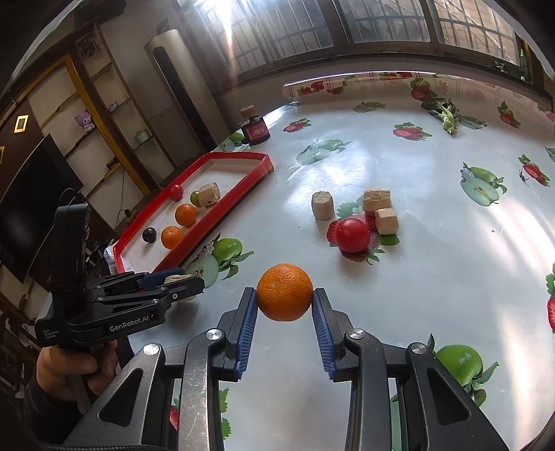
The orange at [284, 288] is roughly 0.03 meters across.
